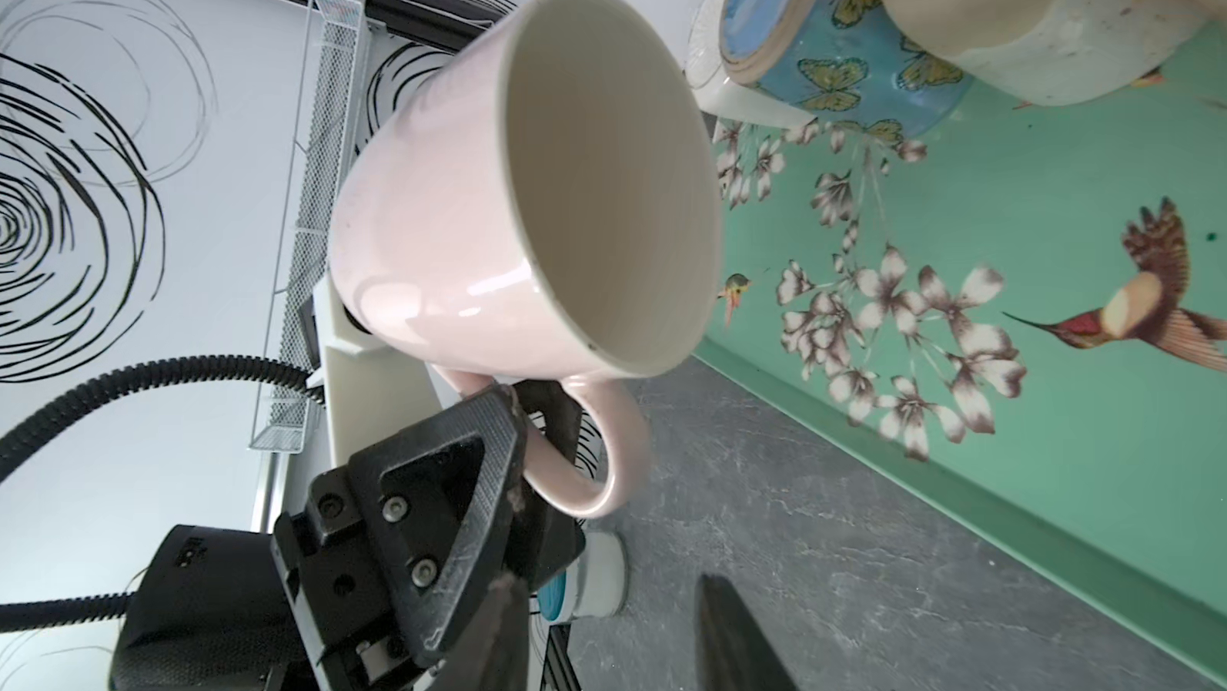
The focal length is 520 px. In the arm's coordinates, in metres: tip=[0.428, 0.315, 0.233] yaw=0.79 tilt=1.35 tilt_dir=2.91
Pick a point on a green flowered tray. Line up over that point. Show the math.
Green flowered tray: pixel (1162, 475)
Spot straight below the gripper: (1211, 620)
Error right in the picture: about 0.004 m
Error up in the picture: about 0.042 m
Picture right, in the arm's axes = (cos(yaw), sin(yaw)) = (cos(0.79), sin(0.79)) = (0.704, 0.710)
Picture up, in the arm's axes = (-sin(yaw), cos(yaw)) = (-0.710, 0.704)
Move = error right * picture right + error up * picture up = 0.004 * (0.704, 0.710) + 0.042 * (-0.710, 0.704) = (-0.027, 0.032) m
Goal = tip + move = (0.428, 0.315) + (-0.027, 0.032) = (0.401, 0.347) m
Length of the move = sqrt((-0.027)^2 + 0.032^2) = 0.042 m
Lined up before moving (within 0.02 m)? 0.042 >= 0.02, so no
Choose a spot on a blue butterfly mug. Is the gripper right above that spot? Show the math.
Blue butterfly mug: pixel (814, 42)
Spot straight below the gripper: (1211, 620)
Error right in the picture: about -0.005 m
Error up in the picture: about 0.221 m
Picture right, in the arm's axes = (cos(yaw), sin(yaw)) = (cos(0.79), sin(0.79)) = (0.704, 0.710)
Picture up, in the arm's axes = (-sin(yaw), cos(yaw)) = (-0.710, 0.704)
Move = error right * picture right + error up * picture up = -0.005 * (0.704, 0.710) + 0.221 * (-0.710, 0.704) = (-0.160, 0.152) m
Goal = tip + move = (0.428, 0.315) + (-0.160, 0.152) = (0.268, 0.467) m
Length of the move = sqrt((-0.160)^2 + 0.152^2) = 0.221 m
Lined up (within 0.02 m)? 0.221 >= 0.02, so no
